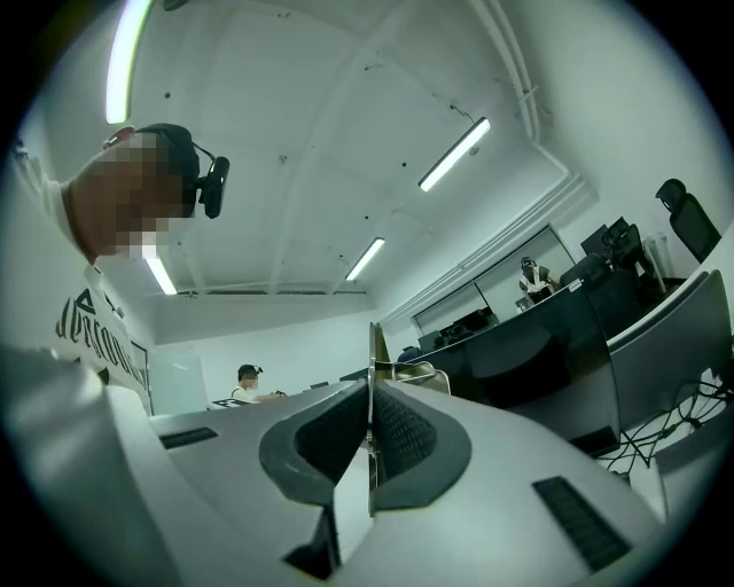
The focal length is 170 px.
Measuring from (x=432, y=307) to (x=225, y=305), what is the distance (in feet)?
15.182

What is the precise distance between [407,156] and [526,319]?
2758 millimetres

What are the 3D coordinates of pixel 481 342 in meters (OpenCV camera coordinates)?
(0.203, 0.089, 0.278)

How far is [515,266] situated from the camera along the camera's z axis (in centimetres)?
265.3

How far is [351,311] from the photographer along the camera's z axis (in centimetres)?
476.4

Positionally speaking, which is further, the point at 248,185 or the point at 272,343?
the point at 272,343

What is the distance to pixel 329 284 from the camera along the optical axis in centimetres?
452.6

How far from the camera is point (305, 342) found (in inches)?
140.16

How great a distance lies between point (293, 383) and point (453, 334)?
121.09 inches

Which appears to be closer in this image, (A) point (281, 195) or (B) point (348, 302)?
(A) point (281, 195)

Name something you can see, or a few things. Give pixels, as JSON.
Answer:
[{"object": "plate", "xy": [374, 367]}]

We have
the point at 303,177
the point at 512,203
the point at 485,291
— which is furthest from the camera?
the point at 485,291

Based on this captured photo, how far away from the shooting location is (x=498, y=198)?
252.4 centimetres

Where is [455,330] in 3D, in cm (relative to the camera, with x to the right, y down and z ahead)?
(147.2, 63.7, 274.5)

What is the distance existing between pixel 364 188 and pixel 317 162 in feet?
2.818

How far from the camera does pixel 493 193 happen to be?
255.3 cm

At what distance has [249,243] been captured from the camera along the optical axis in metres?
2.508

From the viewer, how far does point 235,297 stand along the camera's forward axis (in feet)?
10.460
